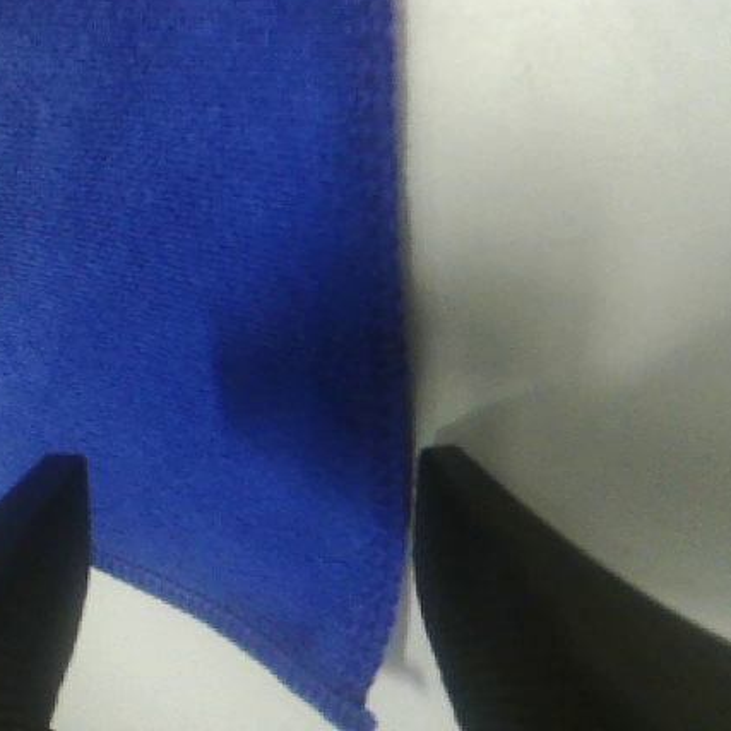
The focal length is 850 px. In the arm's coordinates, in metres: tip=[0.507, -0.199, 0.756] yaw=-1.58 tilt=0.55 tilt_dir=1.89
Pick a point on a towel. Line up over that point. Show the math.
Towel: at (43, 166)
Going straight down, the gripper lands at: (282, 472)
Offset right in the picture ≈ -0.040 m
Offset up in the picture ≈ 0.041 m
Picture right, in the arm's axes = (cos(yaw), sin(yaw)) = (cos(-1.58), sin(-1.58)) = (-0.009, -1.000)
Picture up, in the arm's axes = (-sin(yaw), cos(yaw)) = (1.000, -0.009)
Move = offset right × picture right + offset up × picture up = -0.040 × (-0.009, -1.000) + 0.041 × (1.000, -0.009) = (0.041, 0.040) m
Goal = tip + move = (0.507, -0.199) + (0.041, 0.040) = (0.548, -0.159) m
Distance to move = √(0.041² + 0.040²) = 0.057 m
Lined up to begin with (within 0.02 m)? 0.057 ≥ 0.02, so no
